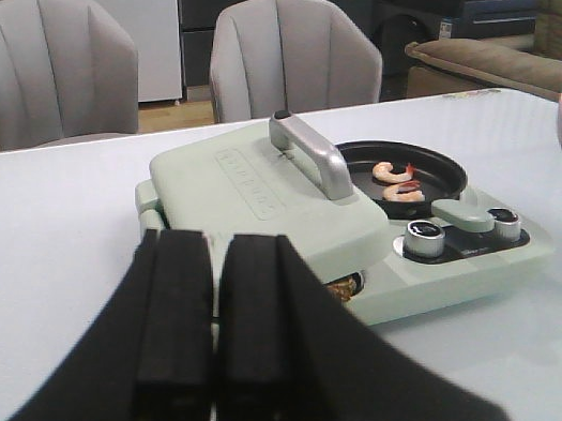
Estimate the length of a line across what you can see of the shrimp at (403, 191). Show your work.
Physical size ≈ 4.3 cm
Opposite edges: (382, 193), (419, 190)
Size in pixels = √((419 − 382)² + (193 − 190)²) = 37 px
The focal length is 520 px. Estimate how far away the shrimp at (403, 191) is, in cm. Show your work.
Distance = focal length × physical size ÷ size in pixels = 520 × 4.3 ÷ 37 = 60.4 cm
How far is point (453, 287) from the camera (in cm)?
45.0
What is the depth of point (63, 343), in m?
0.467
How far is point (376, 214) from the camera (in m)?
0.417
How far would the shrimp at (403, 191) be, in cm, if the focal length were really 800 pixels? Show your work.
Distance = focal length × physical size ÷ size in pixels = 800 × 4.3 ÷ 37 = 93.0 cm
